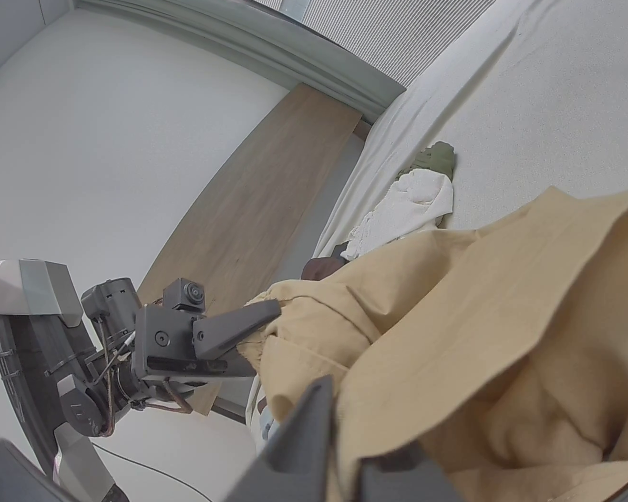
Now find how far the spot at pixel (389, 87) is from the spot at pixel (293, 224). (Unit: metres) Roughly is fine. Digits only.

0.81

What's the distance from my viewpoint to the spot at pixel (293, 224)? (Unit: metres) Roughly is fine. Digits only.

0.94

The spot at pixel (389, 87) farther than the spot at pixel (207, 409) by? (Unit: metres) Roughly is fine. Digits only.

0.33

Along the viewing direction, how far away is the spot at pixel (178, 112)? (Unit: metres) Roughly is fine. Digits only.

1.00

Could you estimate how far the spot at pixel (375, 59) is from the camera? (Unit: metres) Roughly is fine. Digits only.

1.01

How far back from the lens is the spot at pixel (495, 175)? (Unit: metres) Roughly is fine. Digits only.

0.23

Estimate the camera's range to the spot at pixel (324, 286). (Unit: metres) Roughly is fine. Digits only.

0.15

Find the real distance, not the image one, between the spot at pixel (495, 175) and the spot at pixel (207, 409). (Unit: metres) Roughly is fine. Digits only.

0.93

